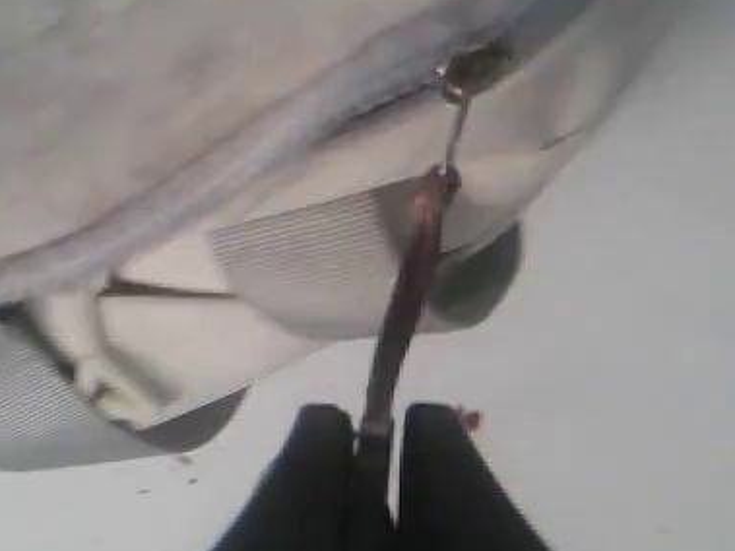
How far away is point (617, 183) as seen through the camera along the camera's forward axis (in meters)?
0.305

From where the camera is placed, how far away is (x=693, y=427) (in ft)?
1.042

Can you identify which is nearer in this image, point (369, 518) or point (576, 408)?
point (369, 518)

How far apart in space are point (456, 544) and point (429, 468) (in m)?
0.014

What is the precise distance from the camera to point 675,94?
0.297m

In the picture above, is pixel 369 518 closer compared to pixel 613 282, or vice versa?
pixel 369 518

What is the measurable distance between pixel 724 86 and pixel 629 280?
0.221ft

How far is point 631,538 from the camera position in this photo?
1.067 ft

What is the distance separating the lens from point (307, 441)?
10.5 cm

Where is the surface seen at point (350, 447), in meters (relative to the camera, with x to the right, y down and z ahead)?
(-0.002, 0.018, 0.103)

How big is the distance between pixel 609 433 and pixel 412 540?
24.4 centimetres

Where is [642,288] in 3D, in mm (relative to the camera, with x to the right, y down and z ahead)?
(89, 4, 311)

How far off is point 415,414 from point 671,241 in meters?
0.216

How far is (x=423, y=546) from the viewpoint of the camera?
87 mm

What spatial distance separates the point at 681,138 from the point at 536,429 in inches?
4.16

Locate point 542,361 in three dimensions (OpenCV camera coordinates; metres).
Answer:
(0.058, 0.028, 0.318)

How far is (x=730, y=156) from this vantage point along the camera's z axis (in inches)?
11.80

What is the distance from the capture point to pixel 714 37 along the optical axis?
29.1 centimetres

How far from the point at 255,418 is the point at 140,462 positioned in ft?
0.139

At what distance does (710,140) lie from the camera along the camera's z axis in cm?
29.9
